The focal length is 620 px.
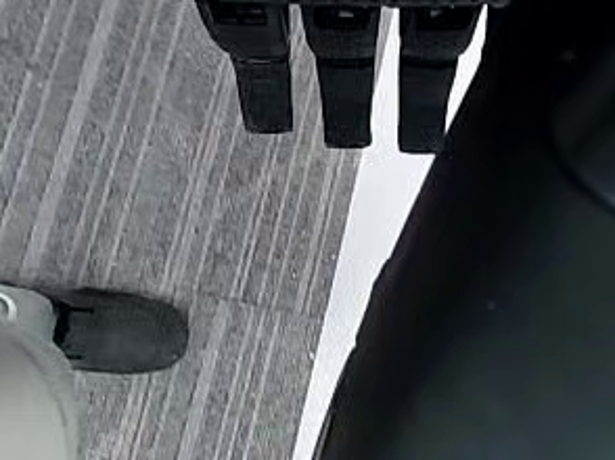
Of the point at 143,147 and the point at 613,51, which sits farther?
the point at 143,147

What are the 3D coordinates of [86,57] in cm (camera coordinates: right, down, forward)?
(-21.0, -16.8, 62.4)

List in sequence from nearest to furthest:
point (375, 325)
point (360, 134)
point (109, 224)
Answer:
point (375, 325) → point (360, 134) → point (109, 224)

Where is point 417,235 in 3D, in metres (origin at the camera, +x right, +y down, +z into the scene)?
(0.011, 0.000, 0.064)

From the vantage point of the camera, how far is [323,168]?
685mm

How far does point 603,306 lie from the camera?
0.175ft

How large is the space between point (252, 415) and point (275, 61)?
0.558 m

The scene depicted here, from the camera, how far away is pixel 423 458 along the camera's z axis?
70 mm

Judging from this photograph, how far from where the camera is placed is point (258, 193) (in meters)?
0.664

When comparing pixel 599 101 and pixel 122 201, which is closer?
pixel 599 101

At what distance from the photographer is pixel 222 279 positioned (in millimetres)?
647

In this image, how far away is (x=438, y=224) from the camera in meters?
0.060

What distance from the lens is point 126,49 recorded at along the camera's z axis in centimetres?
63.5

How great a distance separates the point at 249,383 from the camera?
648 millimetres

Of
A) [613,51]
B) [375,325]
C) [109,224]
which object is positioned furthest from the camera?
[109,224]

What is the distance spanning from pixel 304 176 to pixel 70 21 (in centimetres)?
27.1

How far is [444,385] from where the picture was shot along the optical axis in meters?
0.064

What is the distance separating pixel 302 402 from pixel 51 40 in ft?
1.413

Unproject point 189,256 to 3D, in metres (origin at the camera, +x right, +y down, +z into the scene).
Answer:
(-0.115, 0.024, 0.639)

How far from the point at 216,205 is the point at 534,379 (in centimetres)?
60.3

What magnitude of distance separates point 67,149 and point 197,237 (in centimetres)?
14.4

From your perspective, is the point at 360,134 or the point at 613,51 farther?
the point at 360,134
